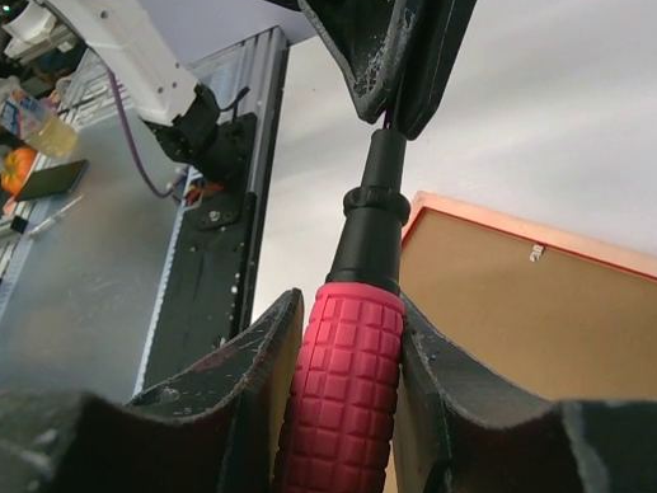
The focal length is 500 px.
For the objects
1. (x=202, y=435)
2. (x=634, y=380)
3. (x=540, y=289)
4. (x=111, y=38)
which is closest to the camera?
(x=202, y=435)

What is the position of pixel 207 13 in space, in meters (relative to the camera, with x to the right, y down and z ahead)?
(-0.207, -0.401, 0.853)

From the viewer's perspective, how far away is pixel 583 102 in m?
0.485

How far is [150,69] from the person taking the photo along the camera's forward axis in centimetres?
51.8

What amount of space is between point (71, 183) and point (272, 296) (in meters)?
0.541

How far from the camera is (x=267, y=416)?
75 millimetres

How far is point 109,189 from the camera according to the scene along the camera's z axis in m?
0.847

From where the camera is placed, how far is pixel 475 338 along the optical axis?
42.1 centimetres

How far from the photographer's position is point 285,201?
63.5cm

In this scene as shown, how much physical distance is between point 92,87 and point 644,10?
3.426 ft

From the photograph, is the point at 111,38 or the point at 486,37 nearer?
the point at 111,38

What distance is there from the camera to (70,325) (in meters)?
0.716

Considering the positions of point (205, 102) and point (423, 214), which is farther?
point (205, 102)

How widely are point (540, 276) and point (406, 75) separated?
0.339 m

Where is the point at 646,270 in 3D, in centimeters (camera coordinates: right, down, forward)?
(24.8, 1.8, 37.3)

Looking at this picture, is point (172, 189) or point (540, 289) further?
point (172, 189)

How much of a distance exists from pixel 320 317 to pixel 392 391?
2.1cm

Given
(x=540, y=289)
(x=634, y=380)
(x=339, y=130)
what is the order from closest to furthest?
(x=634, y=380), (x=540, y=289), (x=339, y=130)

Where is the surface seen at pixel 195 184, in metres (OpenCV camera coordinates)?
(-0.193, -0.090, 0.733)

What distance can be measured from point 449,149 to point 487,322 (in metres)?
0.210

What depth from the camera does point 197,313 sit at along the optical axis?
60.8 cm

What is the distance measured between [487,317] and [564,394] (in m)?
0.087

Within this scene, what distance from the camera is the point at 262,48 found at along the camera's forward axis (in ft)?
2.774
